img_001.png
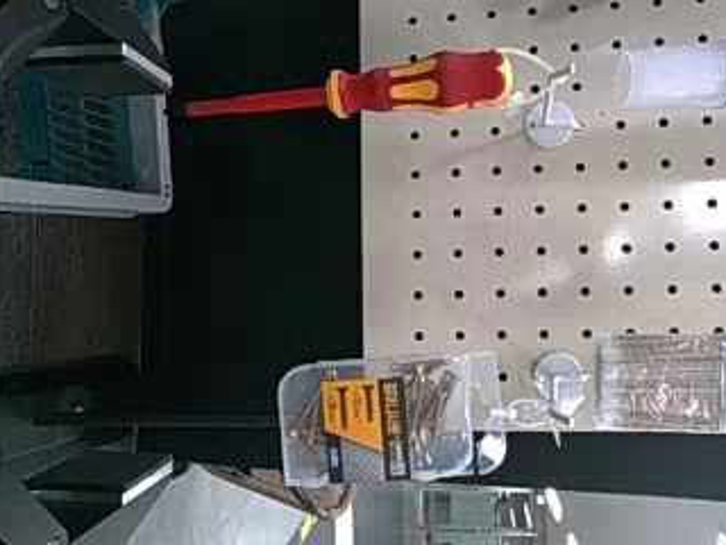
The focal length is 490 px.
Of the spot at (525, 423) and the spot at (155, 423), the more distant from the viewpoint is the spot at (155, 423).
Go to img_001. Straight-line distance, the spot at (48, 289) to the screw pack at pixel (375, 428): 29 cm.
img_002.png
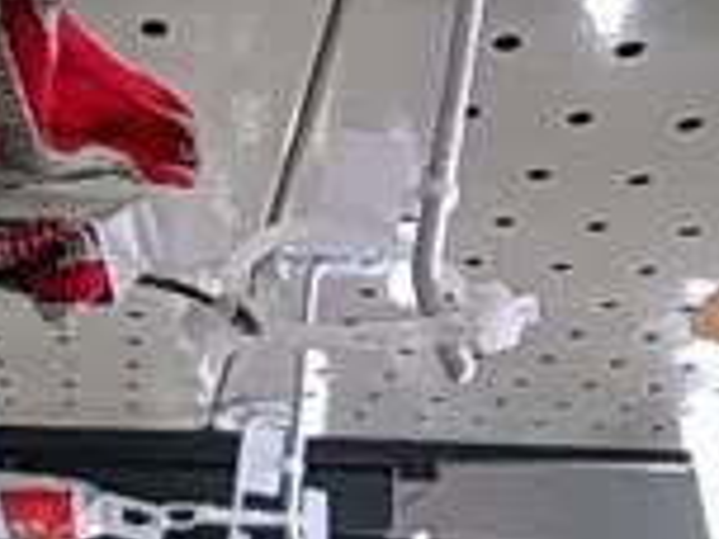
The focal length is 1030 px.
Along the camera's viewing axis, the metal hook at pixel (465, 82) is 16 cm out.
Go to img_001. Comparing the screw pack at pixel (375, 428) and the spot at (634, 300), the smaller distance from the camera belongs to the screw pack at pixel (375, 428).
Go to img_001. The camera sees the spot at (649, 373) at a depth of 23 cm.
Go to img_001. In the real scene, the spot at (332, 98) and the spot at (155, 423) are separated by 29 cm, point to point.
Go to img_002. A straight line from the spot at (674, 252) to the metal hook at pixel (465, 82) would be 21 cm long.
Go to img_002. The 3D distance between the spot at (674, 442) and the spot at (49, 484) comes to 38 cm.
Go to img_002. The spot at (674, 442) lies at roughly 57 cm from the camera.
